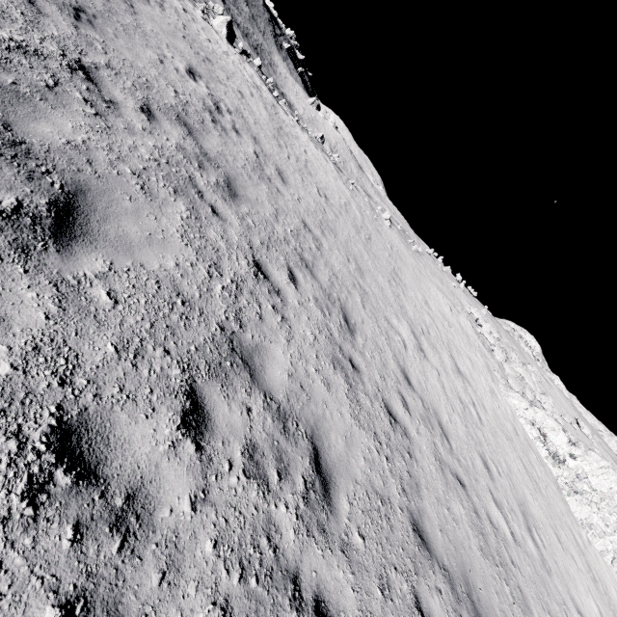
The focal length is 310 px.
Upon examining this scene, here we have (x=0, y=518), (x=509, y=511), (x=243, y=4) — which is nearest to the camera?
(x=0, y=518)

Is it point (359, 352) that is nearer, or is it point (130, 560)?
point (130, 560)

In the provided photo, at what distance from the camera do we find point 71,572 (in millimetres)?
1846

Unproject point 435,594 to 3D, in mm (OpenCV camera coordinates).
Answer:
(1838, 4144, 4473)

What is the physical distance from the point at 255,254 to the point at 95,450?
4316 mm

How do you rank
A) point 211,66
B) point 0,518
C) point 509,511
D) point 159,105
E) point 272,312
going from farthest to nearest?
point 211,66 > point 509,511 > point 159,105 > point 272,312 > point 0,518

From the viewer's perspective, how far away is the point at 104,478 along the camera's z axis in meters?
2.22

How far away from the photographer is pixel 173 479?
102 inches

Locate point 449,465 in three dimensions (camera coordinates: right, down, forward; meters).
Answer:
(3.47, 3.85, 7.57)

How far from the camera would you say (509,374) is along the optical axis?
1727cm

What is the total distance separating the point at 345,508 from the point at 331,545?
1.85 ft

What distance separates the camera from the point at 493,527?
24.5 ft

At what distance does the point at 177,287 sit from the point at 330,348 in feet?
10.9

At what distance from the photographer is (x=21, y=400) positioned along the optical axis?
6.86ft

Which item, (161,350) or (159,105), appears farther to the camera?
(159,105)

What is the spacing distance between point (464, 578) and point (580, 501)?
1185 cm

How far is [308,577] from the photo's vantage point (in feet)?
10.1

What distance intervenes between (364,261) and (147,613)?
11.5 meters

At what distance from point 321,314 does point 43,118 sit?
5.24 m

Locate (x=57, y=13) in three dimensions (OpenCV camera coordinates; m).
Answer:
(-4.27, -5.01, 5.25)

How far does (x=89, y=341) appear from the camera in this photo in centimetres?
265

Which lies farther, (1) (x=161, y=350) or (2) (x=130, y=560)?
(1) (x=161, y=350)

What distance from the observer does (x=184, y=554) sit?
236 cm
